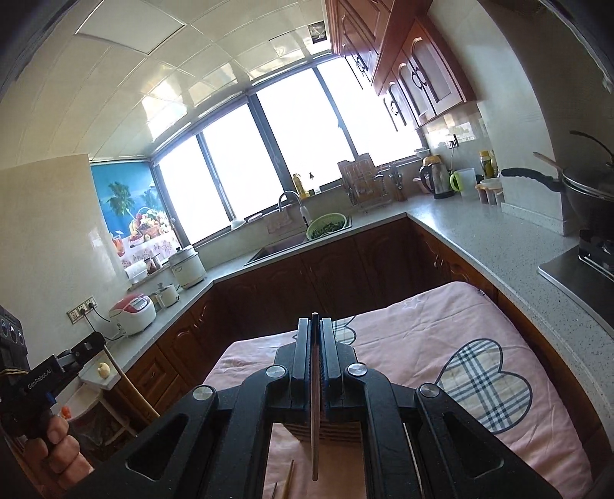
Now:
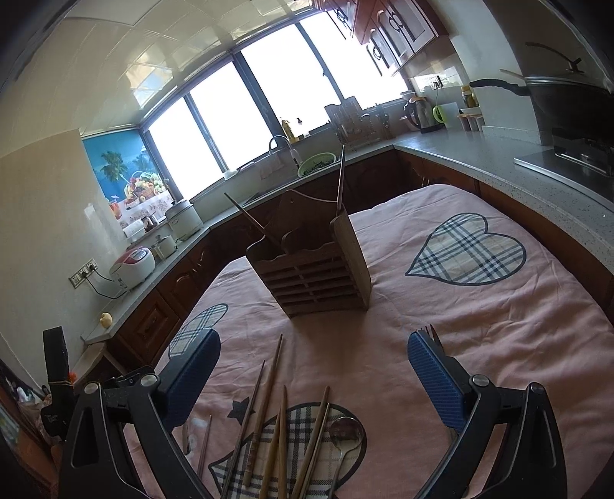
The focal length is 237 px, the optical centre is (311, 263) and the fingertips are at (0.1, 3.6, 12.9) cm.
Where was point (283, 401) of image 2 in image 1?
out of view
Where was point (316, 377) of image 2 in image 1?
out of view
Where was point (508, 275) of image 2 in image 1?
[510, 427]
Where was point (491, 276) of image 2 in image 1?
[494, 427]
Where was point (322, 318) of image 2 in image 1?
[330, 449]
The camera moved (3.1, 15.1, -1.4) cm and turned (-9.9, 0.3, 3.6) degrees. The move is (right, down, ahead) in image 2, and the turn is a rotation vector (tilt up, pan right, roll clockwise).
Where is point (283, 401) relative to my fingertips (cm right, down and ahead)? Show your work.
Match in image 1: out of view, so can't triangulate
Depth ≈ 23.1 cm
Right of the camera ≈ -3.2 cm
Down from the camera ≈ 15.5 cm
From the fingertips = (right, down, depth) − fingertips = (-3.2, 15.5, 23.1) − (0.1, 3.6, 12.9) = (-3.3, 11.9, 10.2) cm
Between the fingers? no
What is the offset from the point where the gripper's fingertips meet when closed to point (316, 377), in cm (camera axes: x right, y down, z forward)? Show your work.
Match in image 1: out of view, so can't triangulate
Depth ≈ 24.7 cm
Right of the camera ≈ 0.5 cm
Down from the camera ≈ 13.0 cm
From the fingertips = (right, down, depth) − fingertips = (0.5, 13.0, 24.7) − (0.1, 3.6, 12.9) = (0.4, 9.4, 11.8) cm
Between the fingers? no
